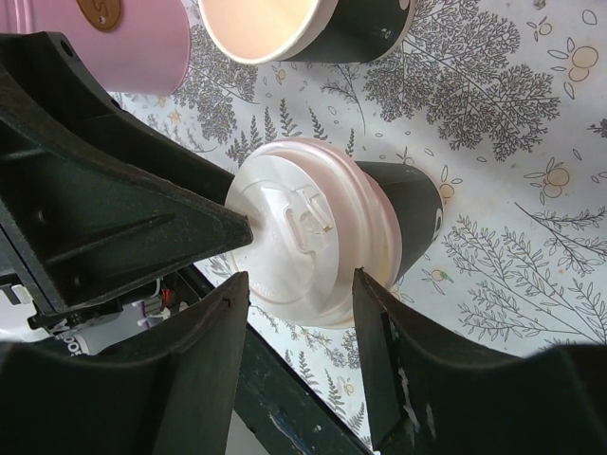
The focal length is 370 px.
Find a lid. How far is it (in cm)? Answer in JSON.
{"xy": [289, 261], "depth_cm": 16.7}
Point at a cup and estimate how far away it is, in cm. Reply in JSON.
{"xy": [256, 32], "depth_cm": 20.3}
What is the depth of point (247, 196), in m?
0.179
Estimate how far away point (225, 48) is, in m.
0.186
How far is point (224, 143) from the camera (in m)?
0.365
